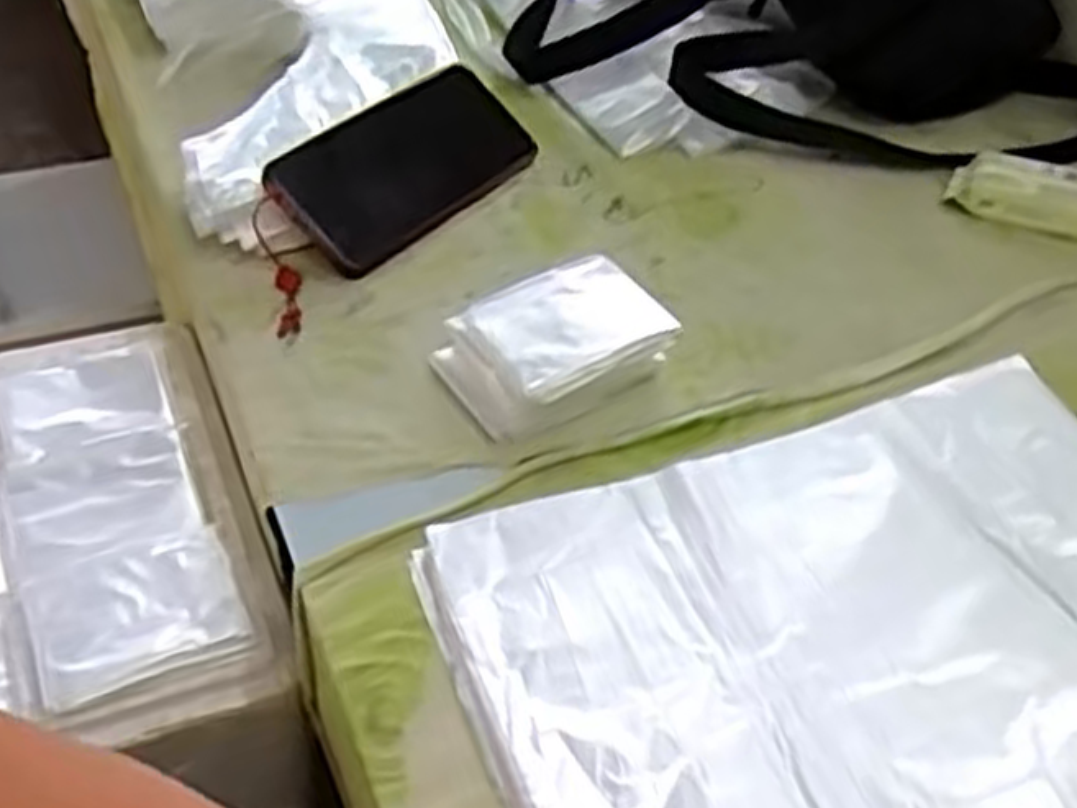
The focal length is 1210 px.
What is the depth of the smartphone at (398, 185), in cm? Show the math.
Opposite edges: (299, 230), (497, 97)
True size across the view ≈ 13.7 cm
Apparent size = √((497 − 299)² + (230 − 97)²) = 239 px
Distance from the camera = focal length × true size ÷ apparent size = 1210 × 13.7 ÷ 239 = 69.4 cm
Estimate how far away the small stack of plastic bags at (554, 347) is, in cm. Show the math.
Opposite edges: (452, 395), (652, 295)
True size across the view ≈ 10.6 cm
Apparent size = √((652 − 452)² + (395 − 295)²) = 224 px
Distance from the camera = focal length × true size ÷ apparent size = 1210 × 10.6 ÷ 224 = 57.3 cm
